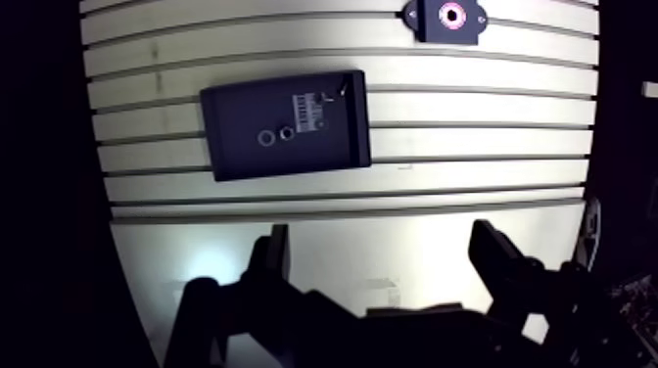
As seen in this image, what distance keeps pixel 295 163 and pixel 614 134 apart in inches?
26.29

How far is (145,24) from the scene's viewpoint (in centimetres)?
44.6

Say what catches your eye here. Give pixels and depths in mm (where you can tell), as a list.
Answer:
- slotted table (471, 157): 516 mm
- white label (308, 106): 483 mm
- bearing (267, 138): 498 mm
- dark shallow tray (236, 152): 506 mm
- dark housing block (449, 17)

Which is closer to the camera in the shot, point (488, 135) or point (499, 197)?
point (488, 135)

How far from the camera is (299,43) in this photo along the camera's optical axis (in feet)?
1.510

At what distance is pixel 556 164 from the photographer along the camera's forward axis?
51.5cm

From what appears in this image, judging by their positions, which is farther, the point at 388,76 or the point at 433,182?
the point at 433,182

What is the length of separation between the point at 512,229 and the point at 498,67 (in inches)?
10.27

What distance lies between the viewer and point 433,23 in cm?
42.5

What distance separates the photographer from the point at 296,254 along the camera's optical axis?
0.563m

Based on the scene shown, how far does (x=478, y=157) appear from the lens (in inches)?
20.33

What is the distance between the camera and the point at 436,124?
1.644ft

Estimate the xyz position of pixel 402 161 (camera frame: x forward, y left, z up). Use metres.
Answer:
(0.520, -0.124, 0.038)

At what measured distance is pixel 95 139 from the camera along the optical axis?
1.663ft

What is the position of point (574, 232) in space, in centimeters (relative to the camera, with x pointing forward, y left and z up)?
(54.3, -45.6, -7.8)

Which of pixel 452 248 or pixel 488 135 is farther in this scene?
pixel 452 248

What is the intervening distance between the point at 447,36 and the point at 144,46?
40.7cm

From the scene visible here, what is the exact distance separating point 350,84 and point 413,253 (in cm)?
27.3
